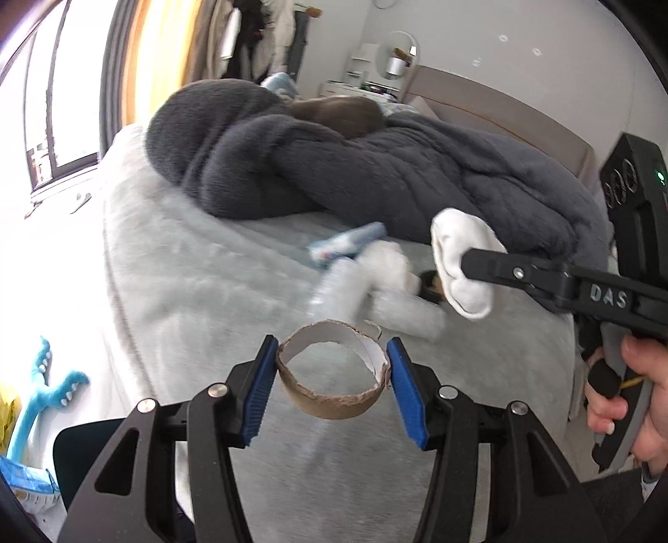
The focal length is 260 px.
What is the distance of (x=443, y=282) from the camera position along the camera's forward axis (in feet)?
0.497

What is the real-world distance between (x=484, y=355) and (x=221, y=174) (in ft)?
1.056

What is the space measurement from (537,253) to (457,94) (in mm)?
1806

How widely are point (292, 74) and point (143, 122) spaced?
50.25 inches

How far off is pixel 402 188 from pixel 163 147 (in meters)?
0.329

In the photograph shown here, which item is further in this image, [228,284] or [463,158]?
[463,158]

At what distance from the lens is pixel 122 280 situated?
0.185m

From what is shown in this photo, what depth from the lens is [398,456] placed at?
0.403ft

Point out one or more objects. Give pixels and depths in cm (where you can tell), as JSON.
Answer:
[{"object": "pale grey bedspread", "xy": [201, 284], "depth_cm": 19.3}, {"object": "blue plush toy", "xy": [46, 389]}, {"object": "white wad", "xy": [388, 263], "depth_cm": 22.6}, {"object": "torn brown cardboard ring", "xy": [334, 378]}, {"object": "pale crumpled plastic bottle", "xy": [334, 288], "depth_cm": 19.0}, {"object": "blue-and-white wrapper", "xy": [347, 247], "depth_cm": 22.5}]

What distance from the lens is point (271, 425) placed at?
12.7 cm

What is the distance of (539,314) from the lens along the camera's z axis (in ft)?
0.926

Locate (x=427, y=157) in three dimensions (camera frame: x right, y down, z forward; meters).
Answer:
(0.167, -0.211, 0.396)

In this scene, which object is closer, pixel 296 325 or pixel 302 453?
pixel 302 453

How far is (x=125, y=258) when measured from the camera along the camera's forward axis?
0.673ft

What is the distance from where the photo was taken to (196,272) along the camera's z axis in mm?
205

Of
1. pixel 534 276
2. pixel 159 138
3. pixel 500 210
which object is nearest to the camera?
pixel 534 276

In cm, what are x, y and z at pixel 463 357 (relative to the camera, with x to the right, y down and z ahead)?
(11.4, 7.0, 19.5)

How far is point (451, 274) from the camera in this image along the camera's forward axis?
0.144m
